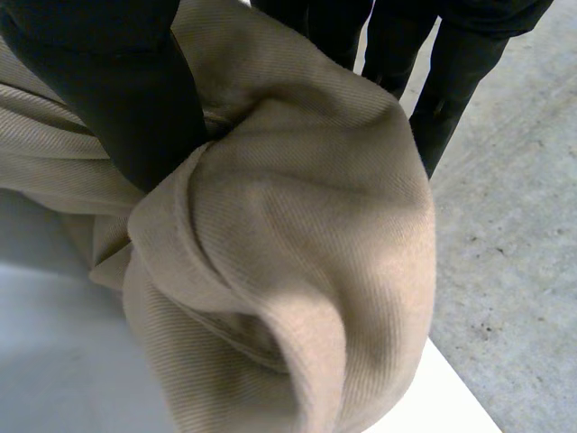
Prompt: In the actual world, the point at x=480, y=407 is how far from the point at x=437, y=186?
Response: It's about 33.4 cm.

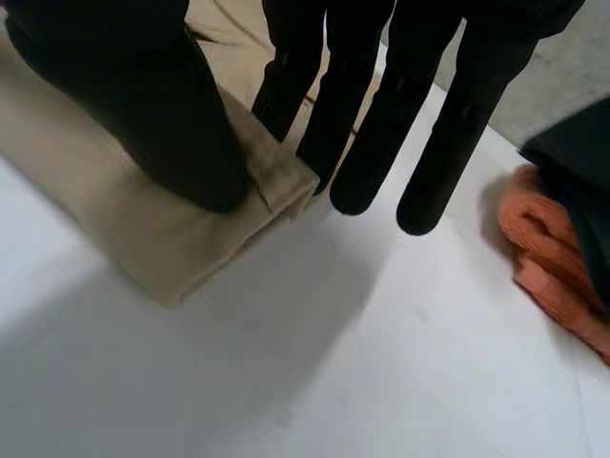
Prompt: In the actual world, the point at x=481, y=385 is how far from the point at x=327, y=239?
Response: It's about 9.9 cm.

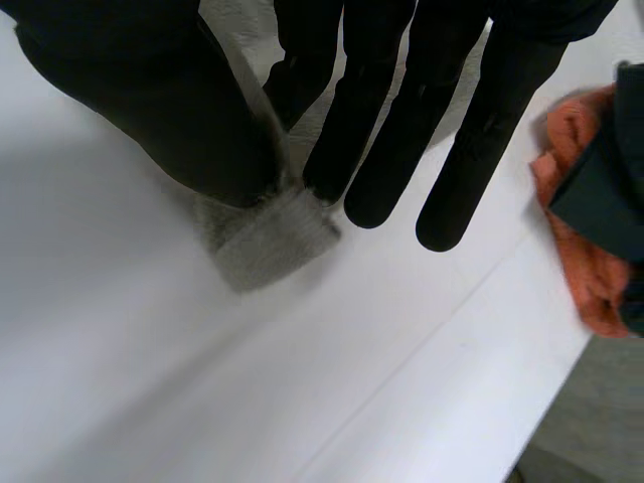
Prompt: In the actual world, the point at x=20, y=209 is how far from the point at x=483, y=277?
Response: It's about 28.3 cm.

